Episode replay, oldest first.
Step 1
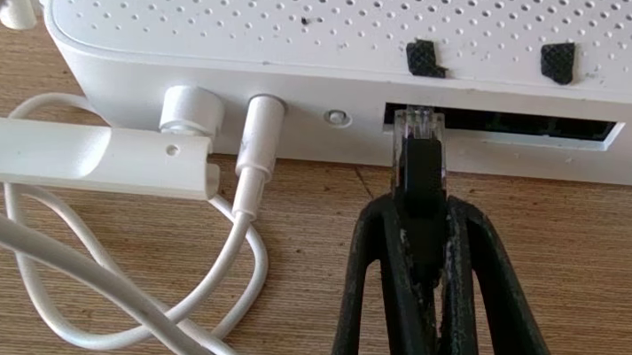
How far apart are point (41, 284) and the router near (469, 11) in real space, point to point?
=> ~11.3 centimetres
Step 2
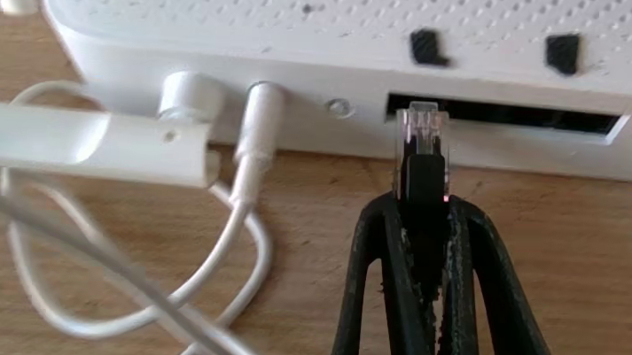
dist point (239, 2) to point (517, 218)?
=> Around 8.5 centimetres, point to point.
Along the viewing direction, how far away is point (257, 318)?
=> Approximately 13.0 centimetres.
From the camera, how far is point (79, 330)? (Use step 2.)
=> It's 12.7 centimetres away.
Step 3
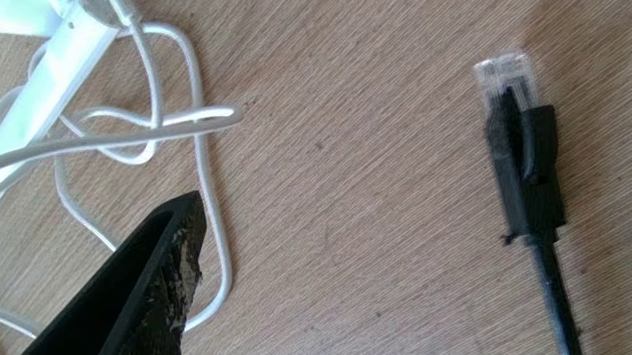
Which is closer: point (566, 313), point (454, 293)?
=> point (566, 313)
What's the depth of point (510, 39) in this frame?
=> About 13.3 centimetres from the camera.
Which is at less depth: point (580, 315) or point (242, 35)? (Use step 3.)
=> Point (580, 315) is closer.
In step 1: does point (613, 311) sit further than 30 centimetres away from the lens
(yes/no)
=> no
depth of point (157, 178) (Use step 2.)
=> The depth is 12.5 centimetres.
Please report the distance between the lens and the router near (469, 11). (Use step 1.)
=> Looks like 13.4 centimetres.
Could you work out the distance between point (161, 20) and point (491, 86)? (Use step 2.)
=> It's about 7.3 centimetres.
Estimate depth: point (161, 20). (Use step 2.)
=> That's 13.1 centimetres.
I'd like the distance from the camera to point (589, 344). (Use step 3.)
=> Maybe 12.9 centimetres.
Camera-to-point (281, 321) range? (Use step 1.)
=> Its depth is about 13.2 centimetres.
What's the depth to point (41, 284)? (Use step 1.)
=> Its depth is about 12.7 centimetres.
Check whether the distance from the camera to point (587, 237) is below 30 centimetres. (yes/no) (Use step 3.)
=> yes
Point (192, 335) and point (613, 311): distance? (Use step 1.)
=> It's about 10.0 centimetres.
